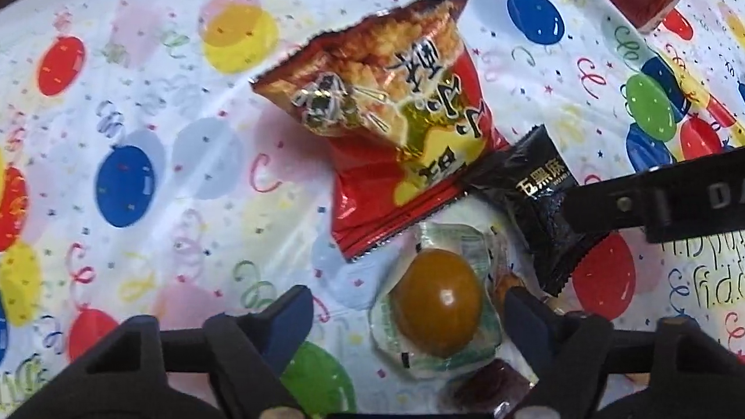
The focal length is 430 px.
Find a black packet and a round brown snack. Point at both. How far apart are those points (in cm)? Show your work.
Black packet: pixel (525, 178), depth ≈ 19.8 cm
Round brown snack: pixel (438, 296), depth ≈ 17.3 cm
Gap across the image ≈ 6.5 cm
Depth gap = 19.8 - 17.3 = 2.5 cm
Straight-line distance = √(gap across the image² + depth gap²) = √(6.5² + 2.5²) = 7.0 cm
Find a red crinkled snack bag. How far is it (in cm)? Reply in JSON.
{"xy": [389, 86], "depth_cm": 16.4}
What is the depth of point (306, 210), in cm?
20.2
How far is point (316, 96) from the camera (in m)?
0.163
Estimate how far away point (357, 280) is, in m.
0.195
